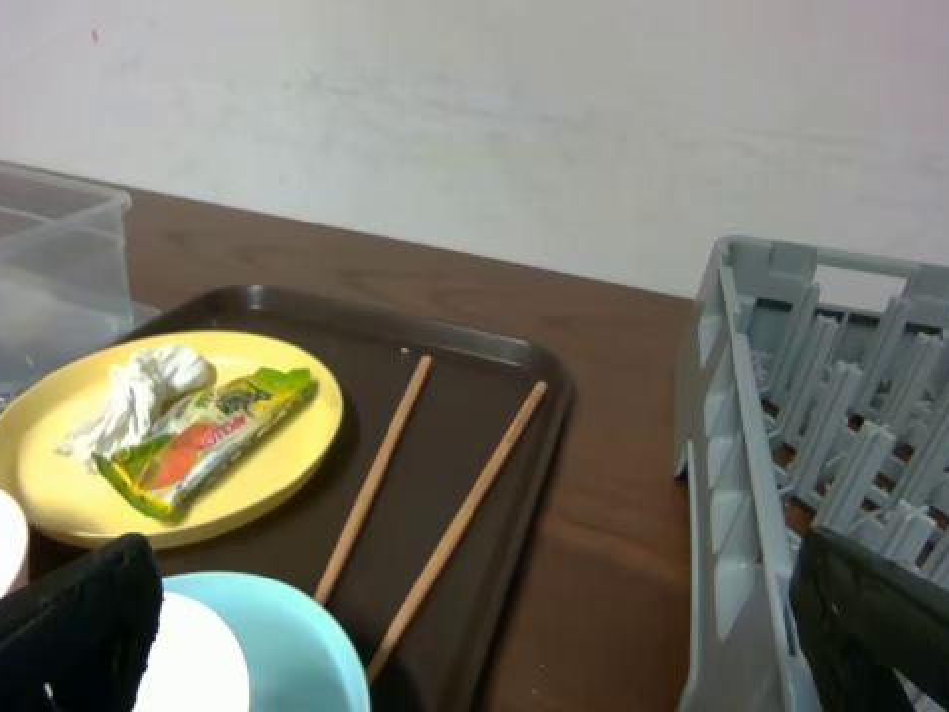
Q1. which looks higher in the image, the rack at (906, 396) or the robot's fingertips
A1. The rack at (906, 396)

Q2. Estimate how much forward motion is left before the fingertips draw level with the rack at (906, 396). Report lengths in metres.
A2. Approximately 0.275m

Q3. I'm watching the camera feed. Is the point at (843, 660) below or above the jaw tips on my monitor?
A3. Below

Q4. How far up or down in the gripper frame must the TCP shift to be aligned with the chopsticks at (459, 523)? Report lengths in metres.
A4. Down: 0.141m

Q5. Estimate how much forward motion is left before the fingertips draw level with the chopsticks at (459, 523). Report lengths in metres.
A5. Approximately 0.187m

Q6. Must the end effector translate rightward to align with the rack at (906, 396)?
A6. Yes

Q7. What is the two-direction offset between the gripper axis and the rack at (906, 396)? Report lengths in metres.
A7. Right: 0.271m / down: 0.115m

